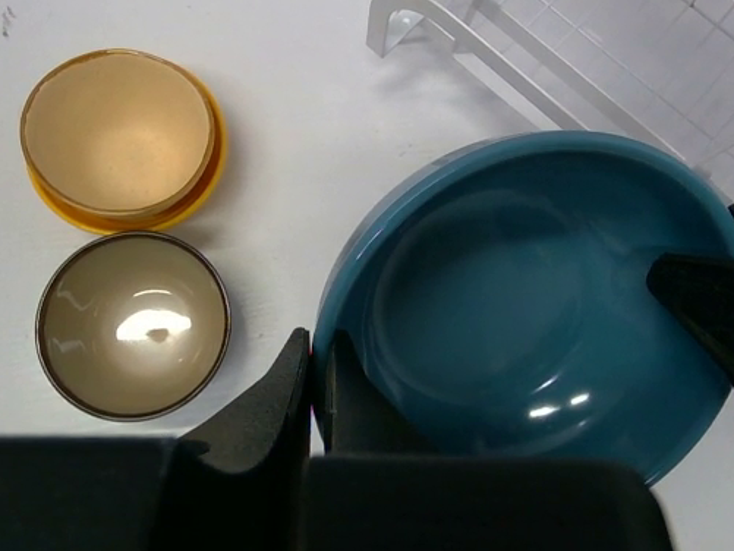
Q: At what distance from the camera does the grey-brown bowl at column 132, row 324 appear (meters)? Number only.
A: 0.382
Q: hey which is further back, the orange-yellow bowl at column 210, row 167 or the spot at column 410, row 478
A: orange-yellow bowl at column 210, row 167
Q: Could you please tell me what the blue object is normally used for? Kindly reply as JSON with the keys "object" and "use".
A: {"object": "bowl", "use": "holding, mixing or serving food"}
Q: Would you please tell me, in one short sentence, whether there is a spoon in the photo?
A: No, there is no spoon in the photo.
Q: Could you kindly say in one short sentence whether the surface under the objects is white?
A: Yes, the surface is white.
